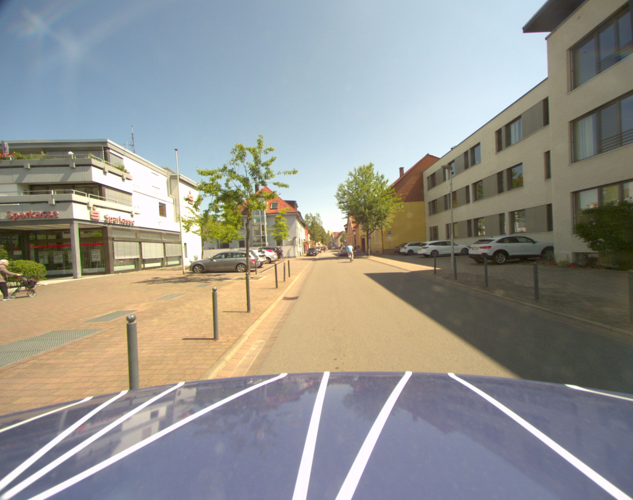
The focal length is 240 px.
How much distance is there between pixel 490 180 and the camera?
64.1 feet

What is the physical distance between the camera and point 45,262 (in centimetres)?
1707

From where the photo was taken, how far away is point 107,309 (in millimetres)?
7564

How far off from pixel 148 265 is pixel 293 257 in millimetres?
19387

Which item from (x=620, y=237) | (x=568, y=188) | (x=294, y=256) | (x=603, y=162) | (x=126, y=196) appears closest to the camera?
(x=620, y=237)

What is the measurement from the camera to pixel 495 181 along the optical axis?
1890cm

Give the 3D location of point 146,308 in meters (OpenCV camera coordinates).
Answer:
(-5.02, 1.74, 7.44)

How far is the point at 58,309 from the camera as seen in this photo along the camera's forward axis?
7711 millimetres

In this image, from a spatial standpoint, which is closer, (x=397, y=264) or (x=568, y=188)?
(x=568, y=188)

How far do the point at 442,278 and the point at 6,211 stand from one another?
23.5m

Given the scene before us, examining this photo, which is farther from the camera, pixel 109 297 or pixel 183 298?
pixel 109 297

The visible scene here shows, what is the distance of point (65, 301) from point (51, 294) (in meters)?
2.92

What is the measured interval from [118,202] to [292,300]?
17.4m

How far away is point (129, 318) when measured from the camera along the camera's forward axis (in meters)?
6.45

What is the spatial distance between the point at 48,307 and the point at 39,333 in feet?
11.9

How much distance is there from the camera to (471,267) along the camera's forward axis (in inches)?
515

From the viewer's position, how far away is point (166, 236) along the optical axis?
23427 mm

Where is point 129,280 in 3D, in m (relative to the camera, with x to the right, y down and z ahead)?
(-10.69, 1.73, 14.45)

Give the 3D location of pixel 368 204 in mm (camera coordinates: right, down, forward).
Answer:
(6075, -5191, 27372)

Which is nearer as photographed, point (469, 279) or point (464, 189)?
point (469, 279)

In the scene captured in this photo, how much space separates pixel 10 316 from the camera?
23.4 ft

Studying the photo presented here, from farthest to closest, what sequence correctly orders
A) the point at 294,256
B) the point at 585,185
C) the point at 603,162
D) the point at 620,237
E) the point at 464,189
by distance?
1. the point at 294,256
2. the point at 464,189
3. the point at 585,185
4. the point at 603,162
5. the point at 620,237

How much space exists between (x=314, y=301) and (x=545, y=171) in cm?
1724
